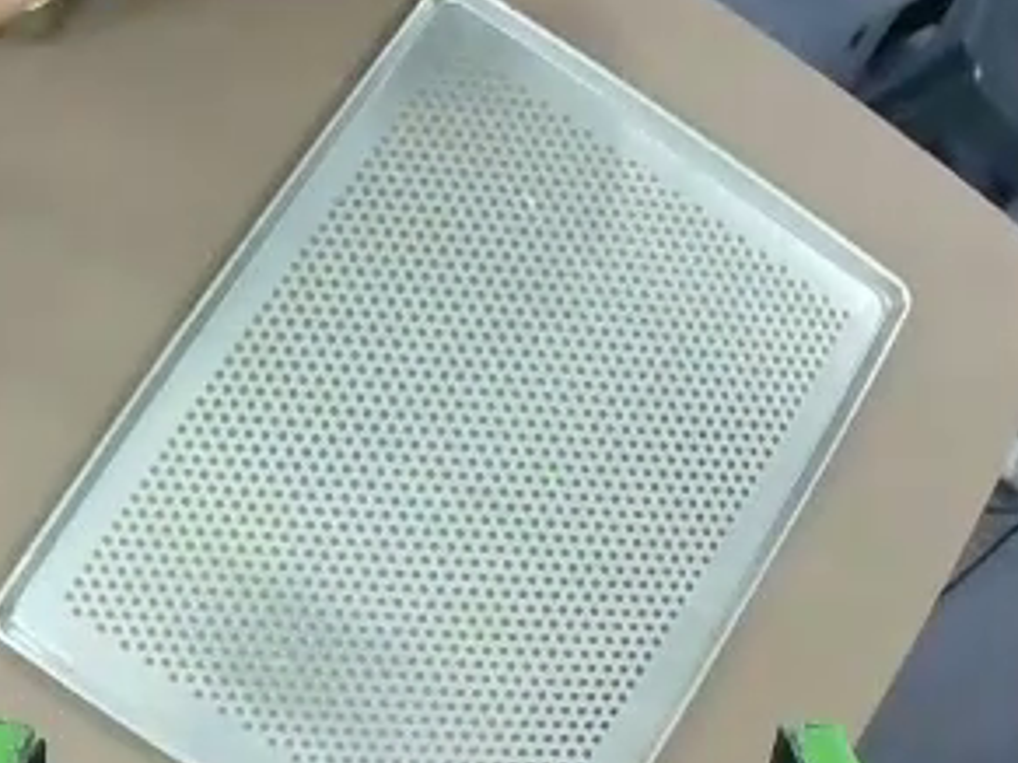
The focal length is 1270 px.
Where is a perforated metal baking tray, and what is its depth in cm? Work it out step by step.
Location: (411, 551)
Edge pixels: (207, 293), (722, 636)
Size in the image = √((722 - 207)² + (636 - 293)²) = 619 px
Physical size ≈ 30.7 cm
Depth = focal length · physical size / size in the image = 1270 · 30.7 / 619 = 63.0 cm
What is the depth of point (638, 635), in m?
0.610
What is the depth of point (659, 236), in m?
0.640
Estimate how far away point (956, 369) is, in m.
0.650
